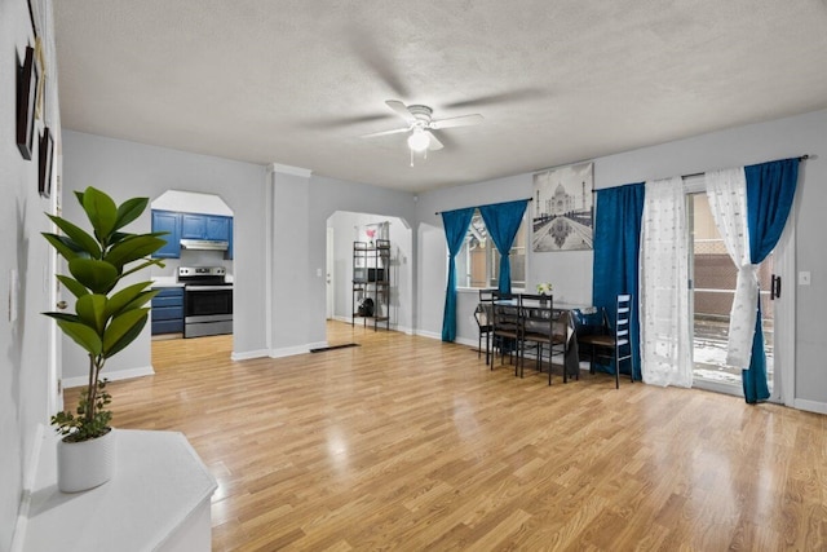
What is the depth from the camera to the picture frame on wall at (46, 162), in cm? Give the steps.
Opposite edges: (46, 127), (45, 197)
Actual size across the view: about 31.6 cm
Size in the image = sqrt((46 - 45)^2 + (197 - 127)^2) = 70 px
Focal length: about 400 px
Distance from the camera = focal length * actual size / size in the image = 400 * 31.6 / 70 = 180.6 cm
